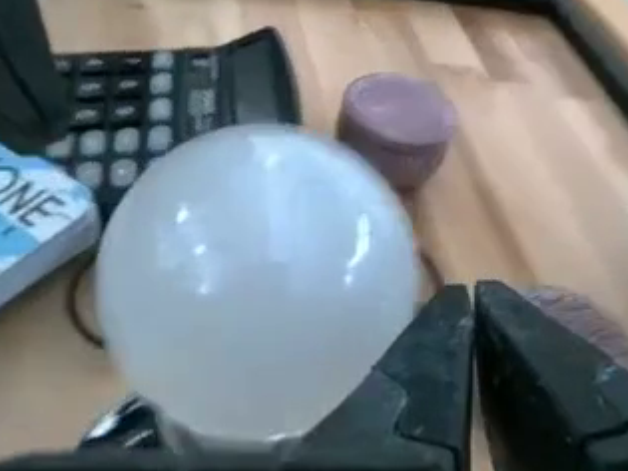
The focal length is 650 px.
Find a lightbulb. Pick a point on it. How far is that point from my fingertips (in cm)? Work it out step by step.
Where the fingertips would meet: pixel (472, 325), depth ≈ 10.9 cm
Lightbulb: pixel (260, 272), depth ≈ 10.4 cm
Ahead = object depth - fingertip depth = 10.4 - 10.9 = -0.5 cm
Right of the fingertips ≈ -3.5 cm
Down from the fingertips ≈ -0.9 cm
Straight-line distance = √(ahead² + right² + down²) = √((-0.5)² + (-3.5)² + (-0.9)²) = 3.6 cm
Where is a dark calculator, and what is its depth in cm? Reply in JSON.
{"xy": [154, 96], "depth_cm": 31.2}
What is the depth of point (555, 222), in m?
0.367
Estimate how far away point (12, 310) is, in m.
0.240
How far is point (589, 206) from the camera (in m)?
0.387
